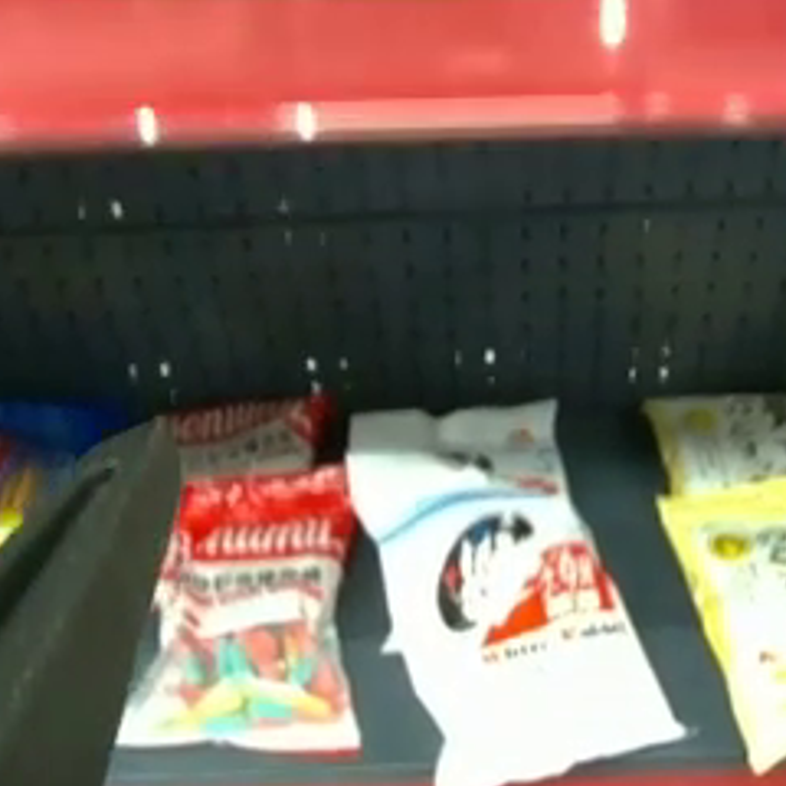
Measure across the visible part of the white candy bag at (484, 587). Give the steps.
True size ≈ 11.1 cm
Opposite edges: (392, 618), (595, 552)
Apparent size = √((595 - 392)² + (618 - 552)²) = 213 px
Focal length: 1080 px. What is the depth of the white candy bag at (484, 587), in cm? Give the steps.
Depth = focal length · true size / apparent size = 1080 · 11.1 / 213 = 56.3 cm
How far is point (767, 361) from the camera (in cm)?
70.0
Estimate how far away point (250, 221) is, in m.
0.608
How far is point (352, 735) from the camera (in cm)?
54.7
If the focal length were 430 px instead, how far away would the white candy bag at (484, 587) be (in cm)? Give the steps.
Depth = focal length · true size / apparent size = 430 · 11.1 / 213 = 22.4 cm
